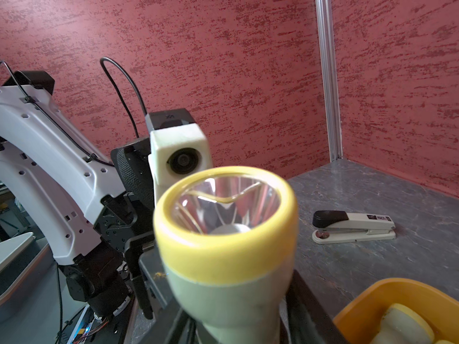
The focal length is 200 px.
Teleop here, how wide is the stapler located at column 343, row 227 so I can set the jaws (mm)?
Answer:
55
